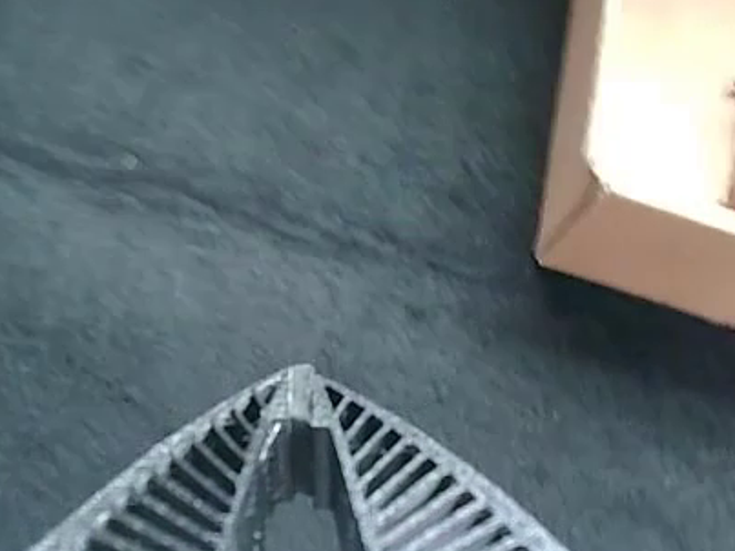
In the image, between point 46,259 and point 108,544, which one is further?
point 46,259

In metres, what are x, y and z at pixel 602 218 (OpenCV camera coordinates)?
(0.051, -0.012, 0.177)

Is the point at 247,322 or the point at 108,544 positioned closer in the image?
the point at 108,544

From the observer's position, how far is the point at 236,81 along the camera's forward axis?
0.216 meters

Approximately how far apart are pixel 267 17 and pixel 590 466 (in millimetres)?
144

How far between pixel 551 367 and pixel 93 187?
11.7cm

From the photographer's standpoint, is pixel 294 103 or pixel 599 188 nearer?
pixel 599 188

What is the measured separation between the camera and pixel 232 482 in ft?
0.346

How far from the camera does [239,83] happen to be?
0.217 m

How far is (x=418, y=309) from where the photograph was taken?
20.0cm

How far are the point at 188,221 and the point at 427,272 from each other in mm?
59

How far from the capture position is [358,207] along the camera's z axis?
20.9 cm

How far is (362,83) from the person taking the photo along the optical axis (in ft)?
0.744

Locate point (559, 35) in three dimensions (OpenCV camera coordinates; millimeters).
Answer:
(59, -73, 253)

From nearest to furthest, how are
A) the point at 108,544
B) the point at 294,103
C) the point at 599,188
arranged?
the point at 108,544, the point at 599,188, the point at 294,103

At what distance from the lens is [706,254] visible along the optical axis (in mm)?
182

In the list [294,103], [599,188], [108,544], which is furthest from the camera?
[294,103]

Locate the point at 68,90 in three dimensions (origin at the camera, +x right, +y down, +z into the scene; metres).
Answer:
(-0.073, -0.045, 0.203)

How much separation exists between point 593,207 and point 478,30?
0.093 m

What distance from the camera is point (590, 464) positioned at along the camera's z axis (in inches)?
7.61

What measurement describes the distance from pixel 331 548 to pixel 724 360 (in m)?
0.115

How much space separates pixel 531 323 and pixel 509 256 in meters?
0.019

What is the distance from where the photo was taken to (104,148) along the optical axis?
0.199 meters
